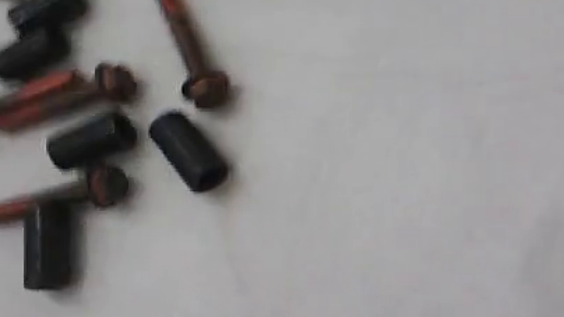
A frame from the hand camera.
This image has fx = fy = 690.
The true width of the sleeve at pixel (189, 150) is 1.8 centimeters.
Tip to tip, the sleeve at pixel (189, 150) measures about 3.7 centimeters.
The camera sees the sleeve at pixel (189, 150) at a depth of 26.8 centimeters.
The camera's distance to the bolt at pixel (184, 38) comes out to 28.9 centimeters.
